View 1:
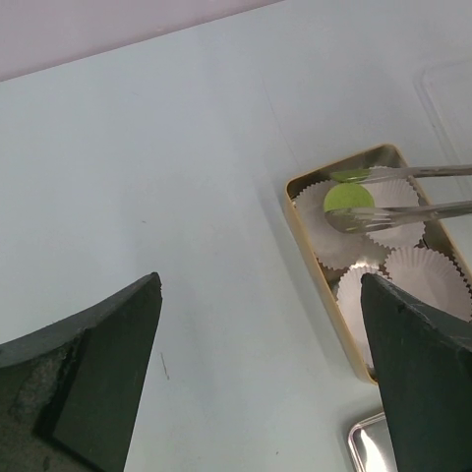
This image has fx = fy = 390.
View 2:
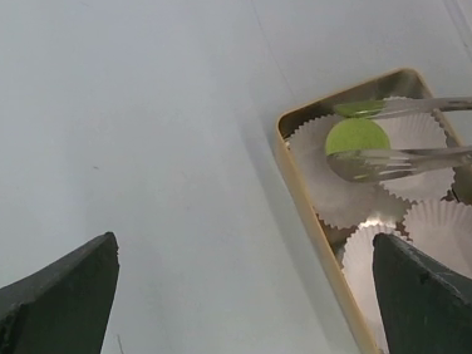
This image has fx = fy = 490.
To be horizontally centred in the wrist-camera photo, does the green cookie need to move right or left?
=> left
